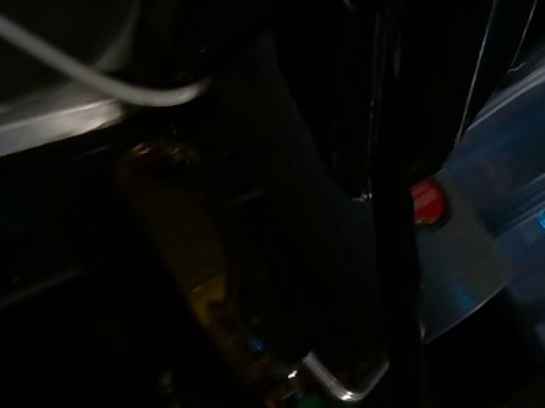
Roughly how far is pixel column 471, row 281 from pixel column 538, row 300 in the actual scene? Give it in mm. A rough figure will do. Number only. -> 191
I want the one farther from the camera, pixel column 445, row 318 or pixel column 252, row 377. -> pixel column 252, row 377
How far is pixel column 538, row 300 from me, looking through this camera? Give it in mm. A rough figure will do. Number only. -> 498
